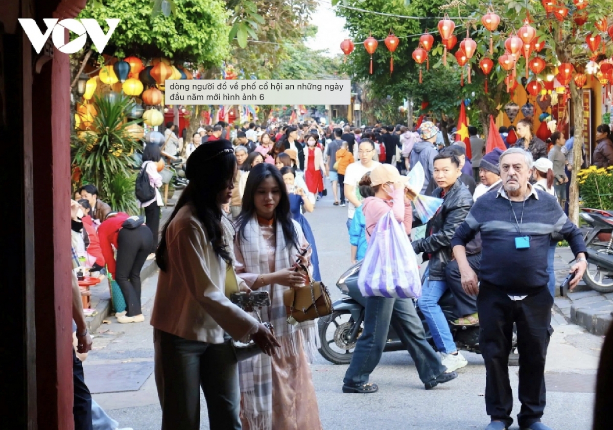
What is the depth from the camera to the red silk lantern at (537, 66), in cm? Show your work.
Opposite edges: (531, 71), (543, 59)
True span across the line of sight ≈ 28.0 cm
Span in pixels = √((543 - 531)² + (71 - 59)²) = 17 px
Focal length ≈ 870 px
Distance = focal length · true span / span in pixels = 870 · 28.0 / 17 = 1432.9 cm
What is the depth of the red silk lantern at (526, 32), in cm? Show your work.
Opposite edges: (534, 28), (523, 42)
True span across the line of sight ≈ 24.5 cm
Span in pixels = √((534 - 523)² + (42 - 28)²) = 18 px
Distance = focal length · true span / span in pixels = 870 · 24.5 / 18 = 1184.2 cm
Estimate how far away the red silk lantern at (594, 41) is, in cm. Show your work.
Opposite edges: (592, 33), (592, 52)
True span across the line of sight ≈ 27.4 cm
Span in pixels = 52 - 33 = 19 px
Distance = focal length · true span / span in pixels = 870 · 27.4 / 19 = 1254.6 cm
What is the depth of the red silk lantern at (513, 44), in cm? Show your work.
Opposite edges: (506, 38), (520, 51)
True span across the line of sight ≈ 25.6 cm
Span in pixels = √((520 - 506)² + (51 - 38)²) = 19 px
Distance = focal length · true span / span in pixels = 870 · 25.6 / 19 = 1172.2 cm
